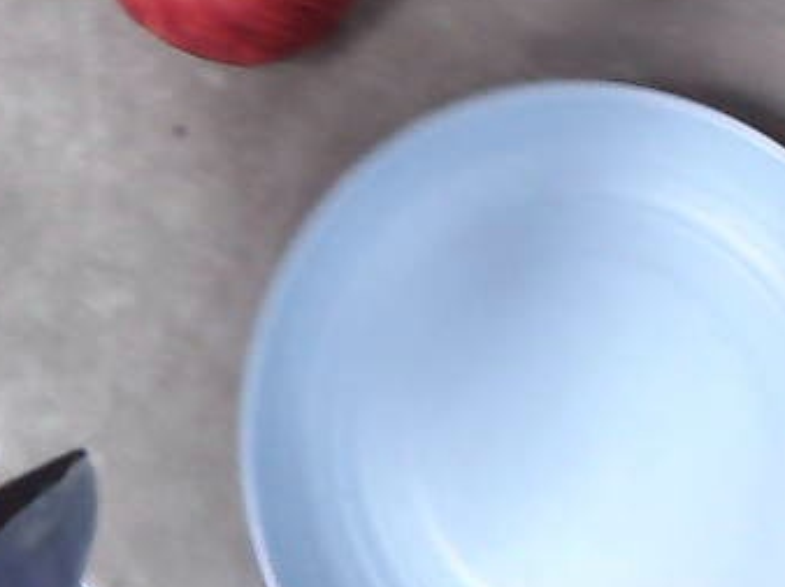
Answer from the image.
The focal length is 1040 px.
Query: How far should you strafe to line up with the plate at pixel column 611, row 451? Use inches.
Result: Just about 1.7 inches right.
Query: Compute the distance along the gripper's forward axis from the finger tips to the plate. Use inches.
Result: 5.9 inches.
